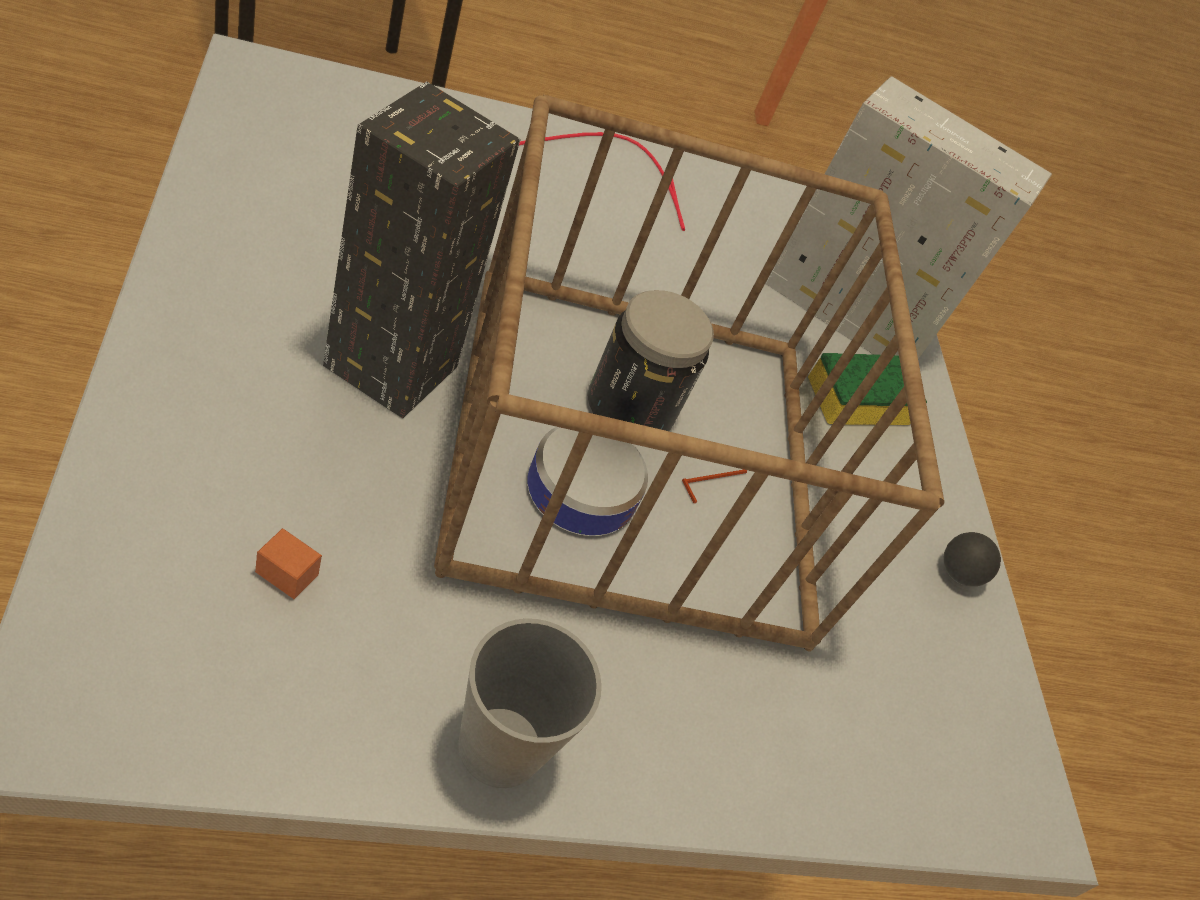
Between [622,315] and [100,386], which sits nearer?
[100,386]

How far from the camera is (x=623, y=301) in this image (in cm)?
96.0

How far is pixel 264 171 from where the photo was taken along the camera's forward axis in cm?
95.2

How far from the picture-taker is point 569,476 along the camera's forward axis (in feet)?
2.174

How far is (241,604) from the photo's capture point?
2.302 ft

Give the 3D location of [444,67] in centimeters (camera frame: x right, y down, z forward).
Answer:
(-31.1, -76.5, 222.9)

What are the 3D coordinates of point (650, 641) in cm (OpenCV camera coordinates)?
(3.5, 13.2, 77.1)

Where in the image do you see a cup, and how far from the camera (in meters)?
[526,698], 0.693 meters

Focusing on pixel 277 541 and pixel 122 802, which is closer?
pixel 122 802

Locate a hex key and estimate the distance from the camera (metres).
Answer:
(708, 477), 0.875 metres

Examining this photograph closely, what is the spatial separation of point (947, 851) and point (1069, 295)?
7.717 ft

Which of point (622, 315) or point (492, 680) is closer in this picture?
point (492, 680)

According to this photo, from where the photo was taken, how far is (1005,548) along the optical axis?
2173 millimetres

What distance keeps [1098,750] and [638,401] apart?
148.4 cm

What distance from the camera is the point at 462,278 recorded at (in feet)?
2.514

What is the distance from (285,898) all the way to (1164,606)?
172.4 centimetres

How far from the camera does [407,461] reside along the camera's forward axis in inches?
31.75

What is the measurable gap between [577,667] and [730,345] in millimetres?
419

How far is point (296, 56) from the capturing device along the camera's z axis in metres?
1.062
